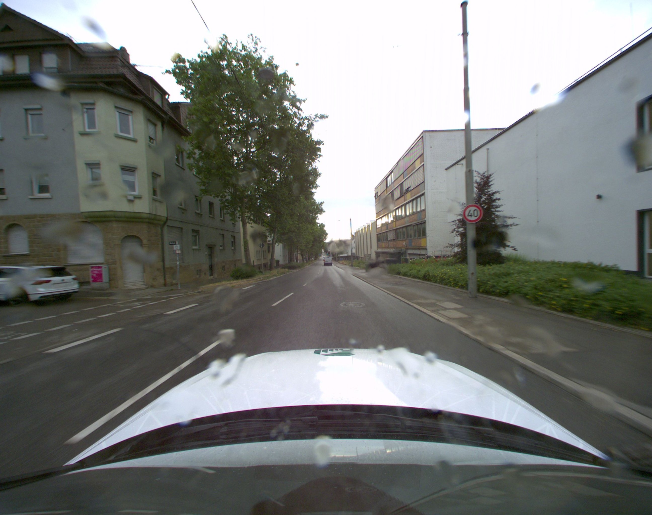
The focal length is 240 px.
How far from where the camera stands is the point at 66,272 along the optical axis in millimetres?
10929

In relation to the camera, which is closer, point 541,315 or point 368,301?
point 541,315

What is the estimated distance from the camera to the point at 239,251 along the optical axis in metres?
31.3

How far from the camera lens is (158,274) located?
15824 mm

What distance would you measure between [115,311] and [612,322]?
1364 centimetres

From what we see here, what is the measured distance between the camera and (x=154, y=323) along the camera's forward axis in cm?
636

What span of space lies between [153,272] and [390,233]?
123ft

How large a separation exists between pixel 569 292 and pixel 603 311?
0.75 m

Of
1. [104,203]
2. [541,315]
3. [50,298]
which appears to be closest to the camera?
[541,315]

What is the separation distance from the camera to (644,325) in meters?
4.25

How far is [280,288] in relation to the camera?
1277cm

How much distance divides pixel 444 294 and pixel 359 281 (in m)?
7.55

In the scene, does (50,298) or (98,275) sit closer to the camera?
(50,298)

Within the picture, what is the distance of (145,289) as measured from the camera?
48.3ft

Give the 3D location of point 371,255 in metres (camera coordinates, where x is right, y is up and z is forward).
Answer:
(10.73, 0.04, 63.17)

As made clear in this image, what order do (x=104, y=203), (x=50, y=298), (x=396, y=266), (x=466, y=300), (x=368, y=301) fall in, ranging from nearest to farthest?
(x=466, y=300)
(x=368, y=301)
(x=50, y=298)
(x=104, y=203)
(x=396, y=266)

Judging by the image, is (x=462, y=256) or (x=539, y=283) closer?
(x=539, y=283)

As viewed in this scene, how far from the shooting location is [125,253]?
573 inches

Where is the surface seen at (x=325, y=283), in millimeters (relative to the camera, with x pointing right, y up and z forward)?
(-303, -1650, 14684)

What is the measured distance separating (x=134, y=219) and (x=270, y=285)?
876cm

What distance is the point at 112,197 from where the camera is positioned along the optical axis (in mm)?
13399

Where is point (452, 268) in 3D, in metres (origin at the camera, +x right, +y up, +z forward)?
(5.71, -0.60, 11.39)

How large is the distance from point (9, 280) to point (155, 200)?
721cm
